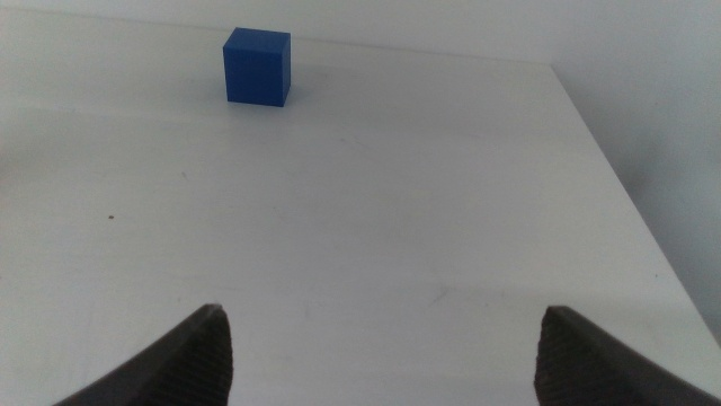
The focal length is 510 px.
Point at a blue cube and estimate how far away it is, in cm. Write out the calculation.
Location: (256, 49)
Opposite edges: (256, 29), (256, 104)
Span in the image = 104 - 29 = 75 px
True span ~ 6.7 cm
Depth = focal length * true span / span in the image = 510 * 6.7 / 75 = 45.6 cm
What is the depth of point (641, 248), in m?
0.363
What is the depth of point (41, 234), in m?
0.318
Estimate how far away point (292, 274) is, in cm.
31.2
